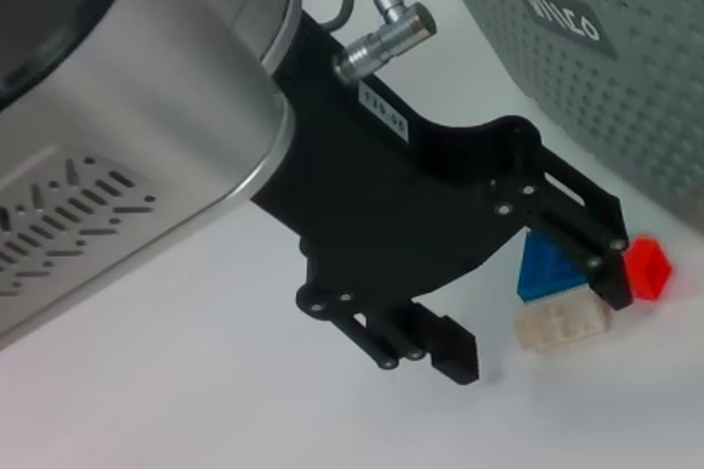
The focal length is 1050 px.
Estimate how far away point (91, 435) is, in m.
0.46
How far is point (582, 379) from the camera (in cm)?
36.1
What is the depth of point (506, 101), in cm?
50.2
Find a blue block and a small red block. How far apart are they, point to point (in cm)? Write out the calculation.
Blue block: at (549, 274), depth ≈ 38.8 cm
Small red block: at (647, 264), depth ≈ 36.4 cm
Offset across the image ≈ 3.3 cm
Depth offset = 38.8 - 36.4 = 2.4 cm
Straight-line distance = √(offset across the image² + depth offset²) = √(3.3² + 2.4²) = 4.1 cm
